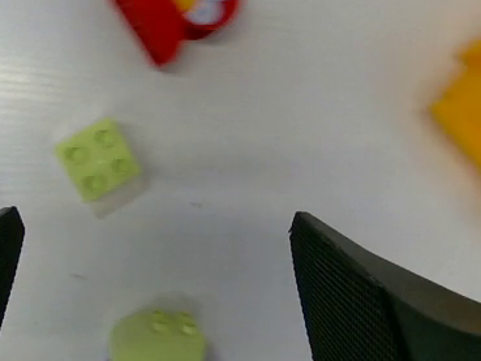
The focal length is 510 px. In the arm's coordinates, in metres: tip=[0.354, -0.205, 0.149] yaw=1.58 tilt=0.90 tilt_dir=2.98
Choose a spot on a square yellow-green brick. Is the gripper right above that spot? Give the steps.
Square yellow-green brick: pixel (99, 162)
Spot straight below the gripper: (111, 188)
Error right in the image ≈ -0.009 m
Error up in the image ≈ 0.015 m
Image right, in the arm's axes = (cos(yaw), sin(yaw)) = (cos(1.58), sin(1.58)) = (-0.009, 1.000)
Image up, in the arm's axes = (-sin(yaw), cos(yaw)) = (-1.000, -0.009)
Move = error right × image right + error up × image up = -0.009 × (-0.009, 1.000) + 0.015 × (-1.000, -0.009) = (-0.015, -0.009) m
Target = tip + move = (0.354, -0.205) + (-0.015, -0.009) = (0.339, -0.214) m
Length of the move = √((-0.015)² + (-0.009)²) = 0.017 m
Lined up (within 0.02 m)? 0.017 < 0.02, so yes
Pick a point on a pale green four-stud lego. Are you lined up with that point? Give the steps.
Pale green four-stud lego: pixel (154, 340)
Spot straight below the gripper: (111, 188)
Error right in the image ≈ 0.020 m
Error up in the image ≈ -0.077 m
Image right, in the arm's axes = (cos(yaw), sin(yaw)) = (cos(1.58), sin(1.58)) = (-0.009, 1.000)
Image up, in the arm's axes = (-sin(yaw), cos(yaw)) = (-1.000, -0.009)
Move = error right × image right + error up × image up = 0.020 × (-0.009, 1.000) + (-0.077) × (-1.000, -0.009) = (0.077, 0.021) m
Target = tip + move = (0.354, -0.205) + (0.077, 0.021) = (0.431, -0.184) m
Length of the move = √(0.077² + 0.021²) = 0.080 m
Lined up (within 0.02 m)? 0.080 ≥ 0.02, so no
